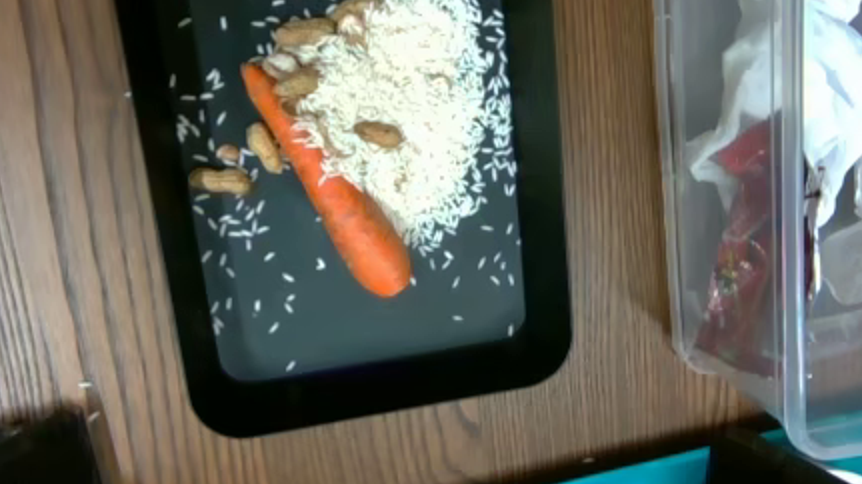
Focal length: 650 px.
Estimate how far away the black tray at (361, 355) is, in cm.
32.2
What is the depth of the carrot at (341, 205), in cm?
30.5
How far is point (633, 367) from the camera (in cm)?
37.6
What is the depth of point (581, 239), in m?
0.355
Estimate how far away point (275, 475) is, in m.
0.351
